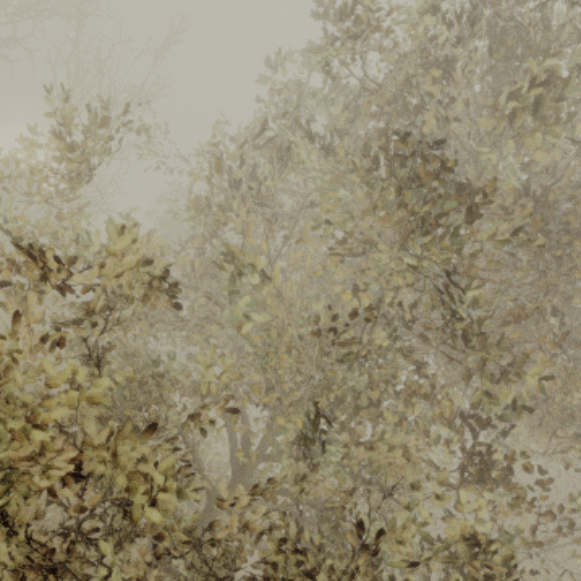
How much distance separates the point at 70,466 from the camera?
2.66 meters

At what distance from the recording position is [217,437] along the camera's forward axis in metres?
11.0

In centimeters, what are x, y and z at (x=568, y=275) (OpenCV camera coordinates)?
(230, -8, 455)

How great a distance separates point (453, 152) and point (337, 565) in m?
4.41

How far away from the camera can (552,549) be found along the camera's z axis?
902 cm

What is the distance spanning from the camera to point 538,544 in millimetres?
4177

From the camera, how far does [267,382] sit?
8158 mm

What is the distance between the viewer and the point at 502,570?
3558 millimetres

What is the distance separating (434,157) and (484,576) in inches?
123

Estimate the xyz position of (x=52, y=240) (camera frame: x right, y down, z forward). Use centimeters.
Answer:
(-297, -59, 639)

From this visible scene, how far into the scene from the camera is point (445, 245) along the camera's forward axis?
155 inches

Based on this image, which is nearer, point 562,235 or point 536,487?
point 562,235

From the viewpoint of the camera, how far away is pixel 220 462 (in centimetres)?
1094

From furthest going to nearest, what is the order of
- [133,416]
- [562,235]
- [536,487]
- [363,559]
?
[536,487], [133,416], [562,235], [363,559]

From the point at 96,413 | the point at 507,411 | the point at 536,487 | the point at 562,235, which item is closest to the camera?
the point at 96,413

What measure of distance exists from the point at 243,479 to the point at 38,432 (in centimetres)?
597

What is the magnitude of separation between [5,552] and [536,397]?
658 centimetres

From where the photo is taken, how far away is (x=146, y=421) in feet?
21.2

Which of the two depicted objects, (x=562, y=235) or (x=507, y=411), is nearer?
(x=507, y=411)

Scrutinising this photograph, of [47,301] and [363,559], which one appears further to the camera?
[47,301]

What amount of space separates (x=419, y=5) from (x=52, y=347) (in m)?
4.19

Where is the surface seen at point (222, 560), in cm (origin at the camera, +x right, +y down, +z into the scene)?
(-65, 259, 461)

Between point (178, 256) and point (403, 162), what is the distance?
4.00 metres
